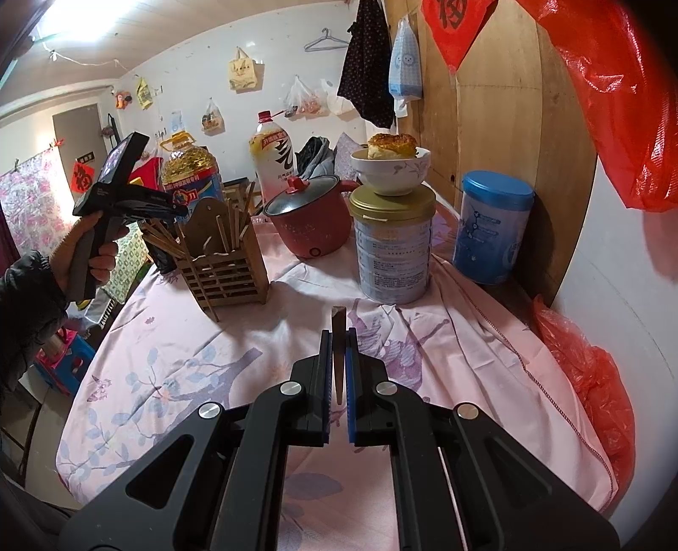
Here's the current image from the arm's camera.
Which is further into the scene, the blue tin or the spot at pixel [223, 65]? Write "skip" for anything that's not in the picture.
spot at pixel [223, 65]
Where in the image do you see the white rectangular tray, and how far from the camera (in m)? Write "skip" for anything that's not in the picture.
skip
